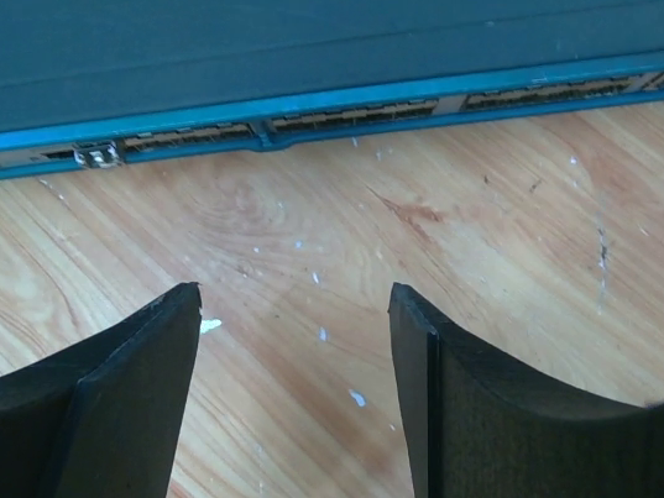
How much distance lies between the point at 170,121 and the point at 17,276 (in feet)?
0.318

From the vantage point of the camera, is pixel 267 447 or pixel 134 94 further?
pixel 267 447

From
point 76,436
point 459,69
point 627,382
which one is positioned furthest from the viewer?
point 627,382

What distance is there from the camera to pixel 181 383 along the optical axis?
0.424ft

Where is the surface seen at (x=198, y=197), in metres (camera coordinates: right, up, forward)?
(-0.052, 0.020, 0.205)

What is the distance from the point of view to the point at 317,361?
19.7cm

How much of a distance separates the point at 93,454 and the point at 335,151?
14.8 centimetres

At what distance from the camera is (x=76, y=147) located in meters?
0.175

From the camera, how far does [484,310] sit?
0.197 m

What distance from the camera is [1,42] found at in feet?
0.554

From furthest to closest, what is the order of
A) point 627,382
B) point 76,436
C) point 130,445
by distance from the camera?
point 627,382, point 130,445, point 76,436

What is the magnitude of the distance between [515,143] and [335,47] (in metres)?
0.082

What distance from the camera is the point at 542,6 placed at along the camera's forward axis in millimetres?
164

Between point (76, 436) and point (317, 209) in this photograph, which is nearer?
point (76, 436)

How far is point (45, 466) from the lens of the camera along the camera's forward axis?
0.215 feet

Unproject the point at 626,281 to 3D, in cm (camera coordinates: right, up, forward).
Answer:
(10.7, -1.2, 19.6)

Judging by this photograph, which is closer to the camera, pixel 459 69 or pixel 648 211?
pixel 459 69

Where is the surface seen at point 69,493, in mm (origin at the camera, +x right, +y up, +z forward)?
(-36, -33, 72)

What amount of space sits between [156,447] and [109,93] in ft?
0.369

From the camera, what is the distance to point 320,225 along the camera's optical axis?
0.202m

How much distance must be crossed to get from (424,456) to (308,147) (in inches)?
5.16

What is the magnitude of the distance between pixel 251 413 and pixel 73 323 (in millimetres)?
77

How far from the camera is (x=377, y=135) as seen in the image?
0.674 feet
